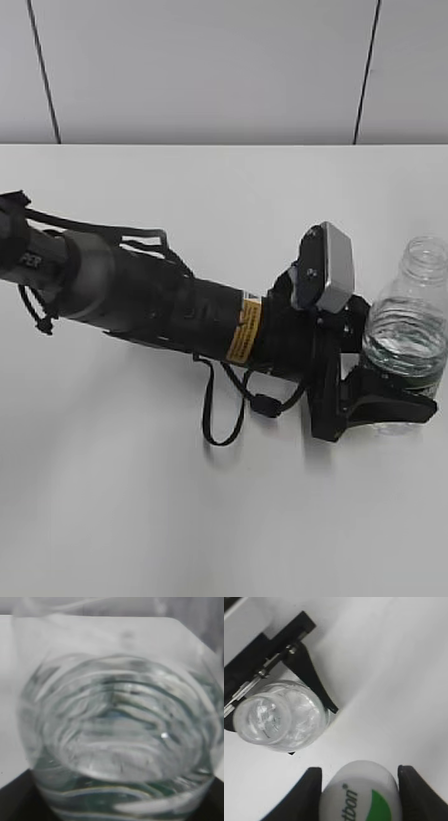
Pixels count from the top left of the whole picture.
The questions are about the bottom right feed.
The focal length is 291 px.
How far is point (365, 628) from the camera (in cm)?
32.8
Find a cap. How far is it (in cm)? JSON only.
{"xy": [360, 807], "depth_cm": 9.9}
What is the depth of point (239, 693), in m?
0.26
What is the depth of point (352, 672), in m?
0.33
